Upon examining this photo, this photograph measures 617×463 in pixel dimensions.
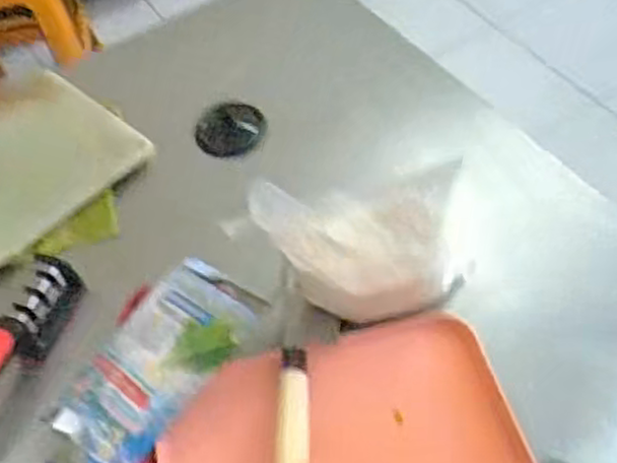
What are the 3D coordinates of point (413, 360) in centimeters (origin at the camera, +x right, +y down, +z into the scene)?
(9.1, 11.2, 63.0)

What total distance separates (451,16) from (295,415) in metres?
1.507

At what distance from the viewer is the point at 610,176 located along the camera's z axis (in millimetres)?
1550

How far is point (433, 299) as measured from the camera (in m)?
0.639

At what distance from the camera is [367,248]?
0.603m

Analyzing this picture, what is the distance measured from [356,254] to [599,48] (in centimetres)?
144.0

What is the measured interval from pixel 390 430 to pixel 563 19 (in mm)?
1521

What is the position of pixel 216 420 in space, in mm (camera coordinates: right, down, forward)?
(-76, 156, 593)

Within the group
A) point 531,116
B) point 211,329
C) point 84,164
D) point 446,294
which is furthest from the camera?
point 531,116

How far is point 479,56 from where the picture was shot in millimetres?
1826

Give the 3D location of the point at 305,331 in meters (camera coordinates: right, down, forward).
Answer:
(-0.003, 0.091, 0.657)

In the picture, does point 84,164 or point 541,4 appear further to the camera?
point 541,4

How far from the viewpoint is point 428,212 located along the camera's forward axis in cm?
58.5

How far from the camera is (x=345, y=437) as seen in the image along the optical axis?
62.8 centimetres

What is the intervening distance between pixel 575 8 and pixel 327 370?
151.3 centimetres

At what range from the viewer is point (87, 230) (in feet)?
2.414

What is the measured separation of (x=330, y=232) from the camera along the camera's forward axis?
60.4 centimetres

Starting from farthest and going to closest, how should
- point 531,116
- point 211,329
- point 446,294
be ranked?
1. point 531,116
2. point 446,294
3. point 211,329

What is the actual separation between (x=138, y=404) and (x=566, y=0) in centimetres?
165.6

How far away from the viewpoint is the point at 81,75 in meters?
1.033

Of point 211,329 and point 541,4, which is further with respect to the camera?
point 541,4

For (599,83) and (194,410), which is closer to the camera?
(194,410)

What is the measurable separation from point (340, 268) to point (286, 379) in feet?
0.342
